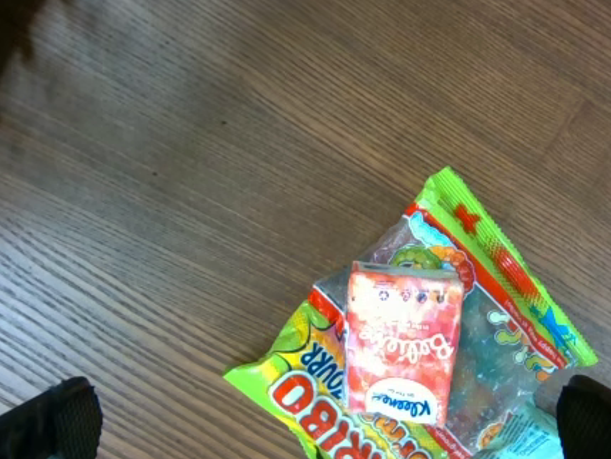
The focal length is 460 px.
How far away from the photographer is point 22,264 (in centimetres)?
25.8

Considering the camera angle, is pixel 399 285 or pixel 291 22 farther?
pixel 291 22

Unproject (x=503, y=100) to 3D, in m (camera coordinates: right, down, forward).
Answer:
(0.109, -0.071, 0.249)

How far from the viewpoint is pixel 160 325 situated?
0.263m

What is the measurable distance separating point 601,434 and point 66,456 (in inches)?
3.81

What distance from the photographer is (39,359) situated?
0.869 feet

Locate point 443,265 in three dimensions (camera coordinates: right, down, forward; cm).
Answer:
(6.9, 1.8, 22.6)

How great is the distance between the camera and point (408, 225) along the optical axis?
0.756 ft

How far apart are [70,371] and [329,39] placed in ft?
0.762

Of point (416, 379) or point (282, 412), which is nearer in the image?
point (416, 379)

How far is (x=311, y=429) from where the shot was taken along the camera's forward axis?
243 millimetres

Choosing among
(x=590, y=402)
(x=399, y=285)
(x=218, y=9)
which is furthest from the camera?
(x=218, y=9)

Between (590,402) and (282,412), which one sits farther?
(282,412)

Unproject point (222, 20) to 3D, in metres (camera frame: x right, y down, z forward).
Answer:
(-0.042, -0.107, 0.242)

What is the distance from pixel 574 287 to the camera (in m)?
0.263

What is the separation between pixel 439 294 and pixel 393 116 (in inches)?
4.03

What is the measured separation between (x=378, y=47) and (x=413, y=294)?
13.2 centimetres

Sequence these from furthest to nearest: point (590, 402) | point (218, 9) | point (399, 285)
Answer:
1. point (218, 9)
2. point (399, 285)
3. point (590, 402)

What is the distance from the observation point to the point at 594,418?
0.079 meters

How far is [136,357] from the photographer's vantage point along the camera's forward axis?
0.265 meters

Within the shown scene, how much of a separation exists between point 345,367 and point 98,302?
14.1cm

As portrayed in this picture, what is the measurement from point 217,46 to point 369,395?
0.628 ft

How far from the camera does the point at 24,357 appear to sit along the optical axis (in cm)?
26.5
